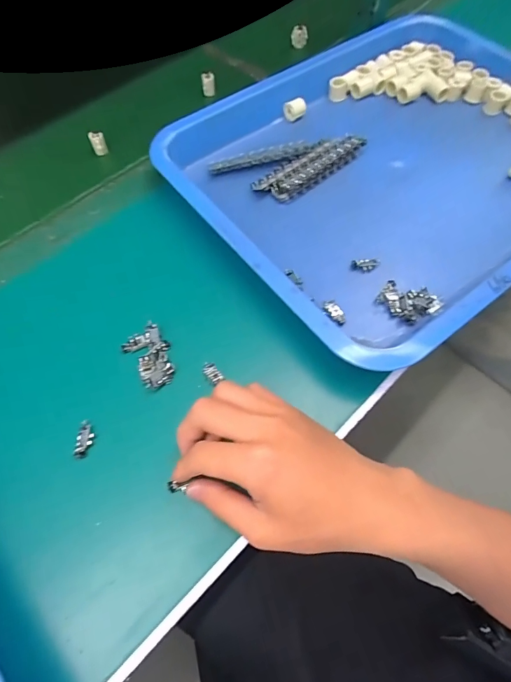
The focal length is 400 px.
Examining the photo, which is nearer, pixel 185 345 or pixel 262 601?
pixel 262 601

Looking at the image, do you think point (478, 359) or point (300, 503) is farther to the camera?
point (478, 359)

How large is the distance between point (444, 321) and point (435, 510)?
0.13m

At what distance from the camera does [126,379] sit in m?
0.36

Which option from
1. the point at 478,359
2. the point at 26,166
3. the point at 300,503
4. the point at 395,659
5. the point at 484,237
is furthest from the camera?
the point at 478,359

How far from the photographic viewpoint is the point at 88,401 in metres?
0.34

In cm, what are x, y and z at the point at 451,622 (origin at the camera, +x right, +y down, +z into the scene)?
(15.1, 21.6, 30.4)

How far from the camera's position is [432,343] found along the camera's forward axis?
0.951ft

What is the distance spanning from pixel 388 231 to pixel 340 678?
1.262 ft

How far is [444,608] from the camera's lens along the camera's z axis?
308mm

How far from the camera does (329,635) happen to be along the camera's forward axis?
1.006 ft

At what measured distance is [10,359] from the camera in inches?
13.29

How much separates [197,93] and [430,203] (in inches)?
12.90

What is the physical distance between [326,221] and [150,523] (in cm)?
31.9

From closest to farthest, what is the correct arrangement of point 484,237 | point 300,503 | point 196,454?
point 300,503 < point 196,454 < point 484,237

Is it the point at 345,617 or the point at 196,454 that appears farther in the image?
the point at 345,617

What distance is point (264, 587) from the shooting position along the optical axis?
31.8 cm

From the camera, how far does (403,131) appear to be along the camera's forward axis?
1.474 ft

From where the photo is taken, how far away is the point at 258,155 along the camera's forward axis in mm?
420

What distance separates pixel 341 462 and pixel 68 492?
21.8 cm

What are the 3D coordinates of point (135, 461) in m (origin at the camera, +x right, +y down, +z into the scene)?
(-0.105, 0.105, 0.347)

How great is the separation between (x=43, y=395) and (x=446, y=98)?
54.7 centimetres

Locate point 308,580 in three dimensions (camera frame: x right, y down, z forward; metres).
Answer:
(0.042, 0.188, 0.312)
